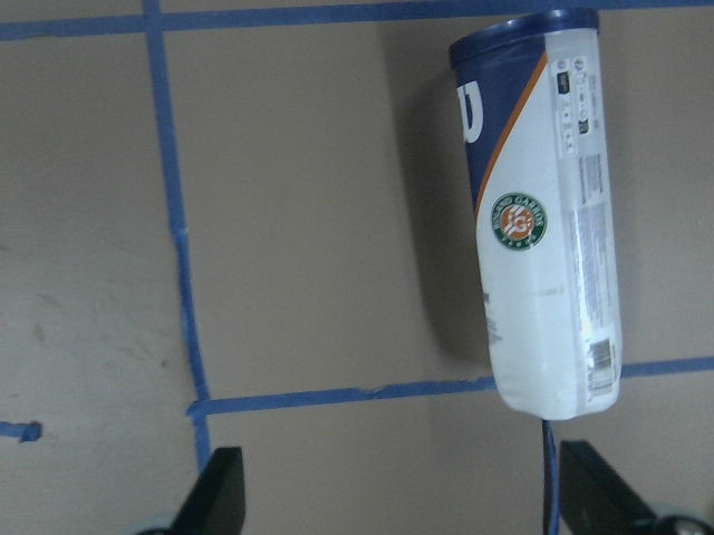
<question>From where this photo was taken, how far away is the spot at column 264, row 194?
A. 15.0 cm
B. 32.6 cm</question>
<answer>B</answer>
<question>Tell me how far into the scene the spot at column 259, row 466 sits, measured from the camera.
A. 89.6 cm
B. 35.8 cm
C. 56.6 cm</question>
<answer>B</answer>
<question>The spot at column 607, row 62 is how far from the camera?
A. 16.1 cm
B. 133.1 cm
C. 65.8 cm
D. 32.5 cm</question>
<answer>D</answer>
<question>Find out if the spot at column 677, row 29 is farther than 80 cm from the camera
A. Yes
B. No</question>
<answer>B</answer>
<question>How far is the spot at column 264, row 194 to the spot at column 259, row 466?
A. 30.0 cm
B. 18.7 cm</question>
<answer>B</answer>
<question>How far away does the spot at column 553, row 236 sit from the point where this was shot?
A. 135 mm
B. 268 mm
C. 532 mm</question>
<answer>B</answer>
